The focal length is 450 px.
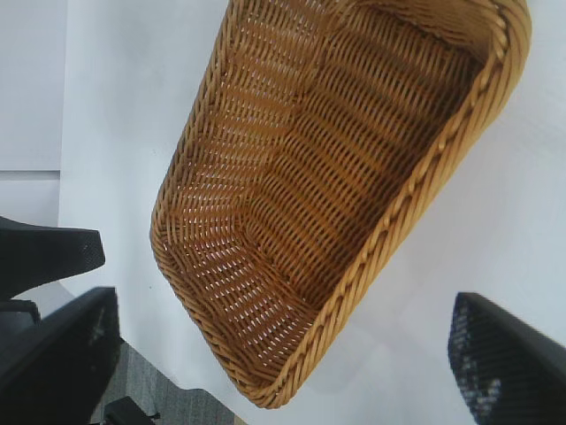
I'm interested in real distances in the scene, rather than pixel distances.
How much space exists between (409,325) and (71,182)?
1.854 ft

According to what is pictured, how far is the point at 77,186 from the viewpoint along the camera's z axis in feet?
2.214

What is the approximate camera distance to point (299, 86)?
365 mm

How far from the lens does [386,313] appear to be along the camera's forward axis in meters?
0.329

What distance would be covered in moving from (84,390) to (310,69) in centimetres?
30.5

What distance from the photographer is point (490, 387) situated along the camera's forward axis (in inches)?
4.04

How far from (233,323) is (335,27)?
0.236 m

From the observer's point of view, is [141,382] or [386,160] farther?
[141,382]

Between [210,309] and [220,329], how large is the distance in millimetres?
24

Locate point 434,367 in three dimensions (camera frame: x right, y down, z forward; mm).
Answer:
(99, 111, 306)

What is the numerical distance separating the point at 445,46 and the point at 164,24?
0.328 meters

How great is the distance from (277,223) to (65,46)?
0.496 m

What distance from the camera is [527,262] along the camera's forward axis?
0.876 ft

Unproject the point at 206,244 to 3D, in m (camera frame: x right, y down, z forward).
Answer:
(-0.068, 0.036, 0.387)

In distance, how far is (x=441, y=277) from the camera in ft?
0.989

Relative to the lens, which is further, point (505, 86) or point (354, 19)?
point (354, 19)

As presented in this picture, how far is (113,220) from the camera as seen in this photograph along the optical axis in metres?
0.607

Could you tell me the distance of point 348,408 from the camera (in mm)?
356

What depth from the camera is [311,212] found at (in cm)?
36.5

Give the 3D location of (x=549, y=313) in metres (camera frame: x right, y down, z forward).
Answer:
(0.149, 0.063, 0.259)

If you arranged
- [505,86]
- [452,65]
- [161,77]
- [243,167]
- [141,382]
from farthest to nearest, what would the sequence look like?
[141,382] > [161,77] > [243,167] > [452,65] > [505,86]

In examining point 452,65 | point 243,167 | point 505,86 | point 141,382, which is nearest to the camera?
point 505,86

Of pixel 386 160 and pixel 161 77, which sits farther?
pixel 161 77
